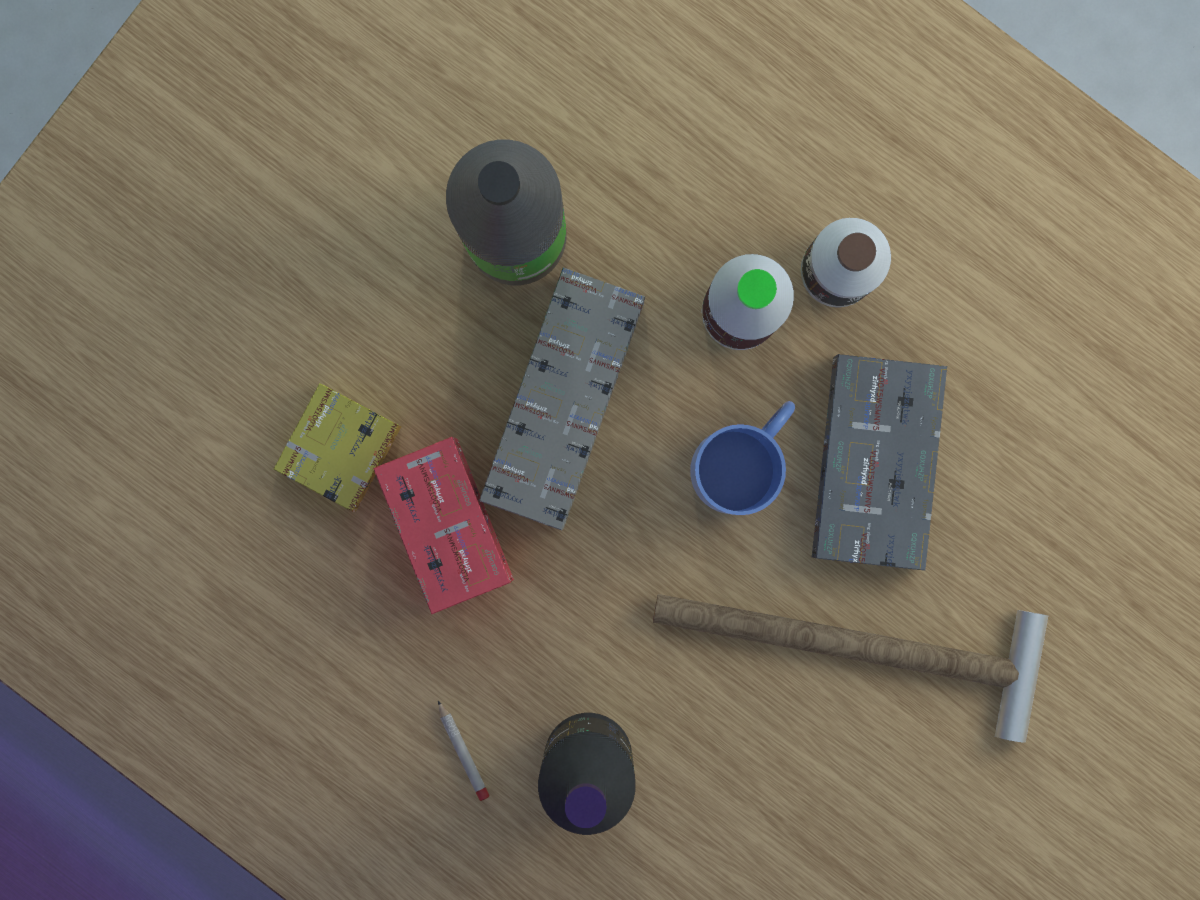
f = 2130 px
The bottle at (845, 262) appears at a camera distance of 170 centimeters.
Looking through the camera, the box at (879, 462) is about 180 centimeters away.
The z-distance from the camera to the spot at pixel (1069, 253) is 184 centimeters.
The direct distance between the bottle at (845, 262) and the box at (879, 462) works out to 19 centimeters.
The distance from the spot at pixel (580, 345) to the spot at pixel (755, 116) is 27 centimeters.
